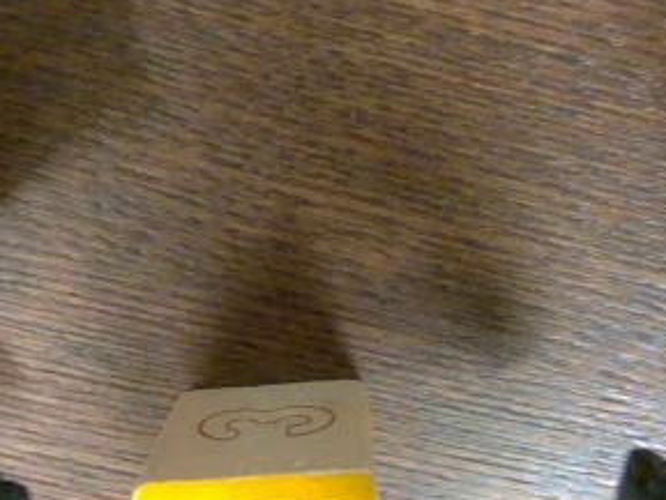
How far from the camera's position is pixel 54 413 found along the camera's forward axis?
120mm

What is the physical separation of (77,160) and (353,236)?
1.72 inches

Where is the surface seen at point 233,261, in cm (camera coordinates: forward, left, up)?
(11.5, 1.5, -0.2)

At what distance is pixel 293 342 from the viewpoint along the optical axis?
0.117m

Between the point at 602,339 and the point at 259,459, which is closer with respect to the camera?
the point at 259,459

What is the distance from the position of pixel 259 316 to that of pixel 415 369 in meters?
0.026

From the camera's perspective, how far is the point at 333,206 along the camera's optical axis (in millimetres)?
113

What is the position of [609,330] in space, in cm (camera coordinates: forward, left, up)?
(11.7, -4.2, -1.2)

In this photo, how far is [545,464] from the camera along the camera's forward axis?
121mm

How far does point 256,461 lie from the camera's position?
92 millimetres

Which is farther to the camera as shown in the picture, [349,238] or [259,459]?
[349,238]

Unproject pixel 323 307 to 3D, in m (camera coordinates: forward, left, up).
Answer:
(0.116, 0.002, -0.009)

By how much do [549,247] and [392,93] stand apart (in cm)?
3.3

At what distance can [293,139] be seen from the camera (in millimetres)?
111

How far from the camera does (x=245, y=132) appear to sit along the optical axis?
0.111 metres

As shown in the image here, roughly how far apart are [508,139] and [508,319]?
0.027m

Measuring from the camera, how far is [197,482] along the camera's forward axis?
0.292 feet

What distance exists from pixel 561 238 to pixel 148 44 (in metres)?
0.068

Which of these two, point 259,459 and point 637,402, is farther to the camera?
point 637,402

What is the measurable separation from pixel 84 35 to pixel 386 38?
4.4cm

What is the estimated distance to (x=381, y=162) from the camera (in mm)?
112
